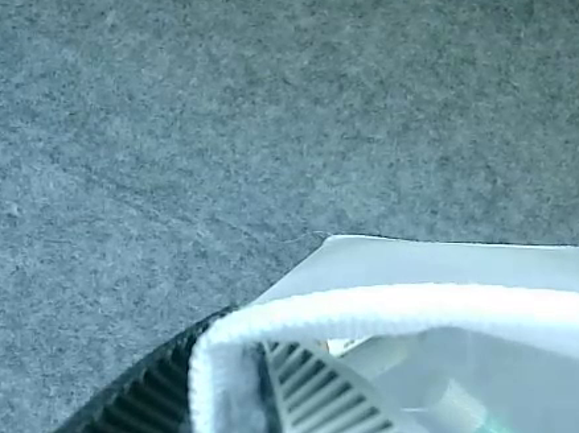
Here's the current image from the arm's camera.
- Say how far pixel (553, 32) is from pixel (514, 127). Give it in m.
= 0.056
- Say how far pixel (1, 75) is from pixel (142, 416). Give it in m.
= 0.239
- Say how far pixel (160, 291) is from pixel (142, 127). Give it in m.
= 0.078
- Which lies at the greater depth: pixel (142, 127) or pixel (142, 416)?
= pixel (142, 127)
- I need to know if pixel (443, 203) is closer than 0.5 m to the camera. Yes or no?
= Yes
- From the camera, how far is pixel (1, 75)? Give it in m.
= 0.279
